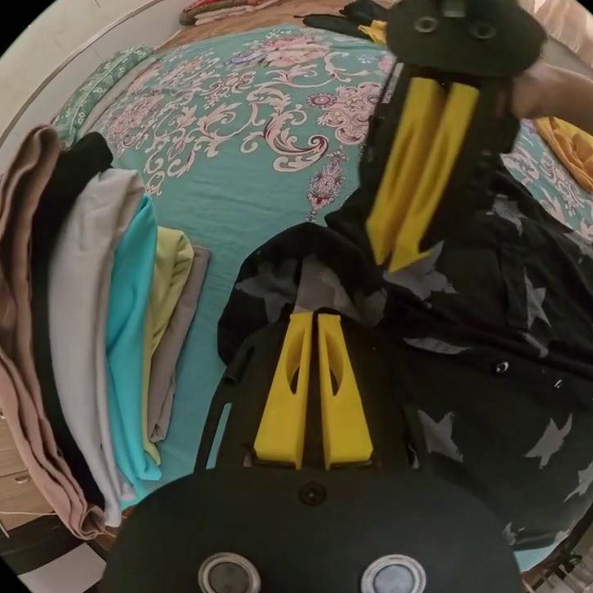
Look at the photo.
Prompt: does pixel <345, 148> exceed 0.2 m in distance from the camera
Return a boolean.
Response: true

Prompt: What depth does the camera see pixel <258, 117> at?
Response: approximately 0.305 m

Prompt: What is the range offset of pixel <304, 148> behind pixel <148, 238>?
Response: approximately 0.118 m

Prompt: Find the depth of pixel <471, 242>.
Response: approximately 0.204 m

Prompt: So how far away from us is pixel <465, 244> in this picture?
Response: approximately 0.205 m

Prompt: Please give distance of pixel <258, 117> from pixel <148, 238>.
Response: approximately 0.288 m

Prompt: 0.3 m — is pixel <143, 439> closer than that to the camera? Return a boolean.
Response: true

